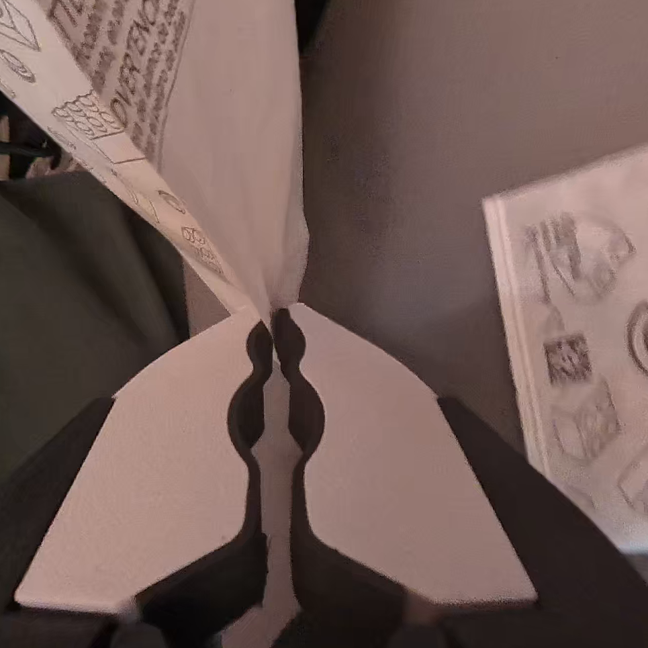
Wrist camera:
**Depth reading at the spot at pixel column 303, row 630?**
About 18.7 centimeters

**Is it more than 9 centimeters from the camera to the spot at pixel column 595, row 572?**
Nope

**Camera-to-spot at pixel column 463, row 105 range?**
About 16.8 centimeters

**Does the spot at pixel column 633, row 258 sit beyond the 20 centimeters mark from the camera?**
Nope

